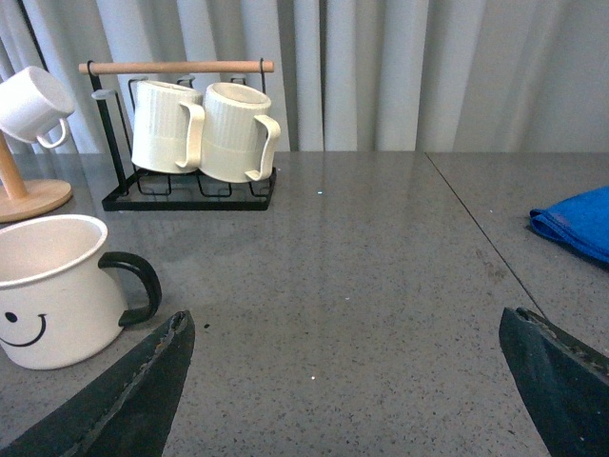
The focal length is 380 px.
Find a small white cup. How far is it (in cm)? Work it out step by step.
Location: (167, 124)
Endpoints: (165, 172), (171, 84)
Size in the image = √((171 - 165)² + (172 - 84)²) = 88 px
True size ≈ 10.3 cm
Distance = focal length · true size / size in the image = 380 · 10.3 / 88 = 44.5 cm
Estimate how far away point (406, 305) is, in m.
0.342
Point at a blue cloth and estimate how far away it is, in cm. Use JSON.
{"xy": [576, 221], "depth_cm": 41.6}
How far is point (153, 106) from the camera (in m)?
0.434
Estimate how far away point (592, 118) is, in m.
0.707
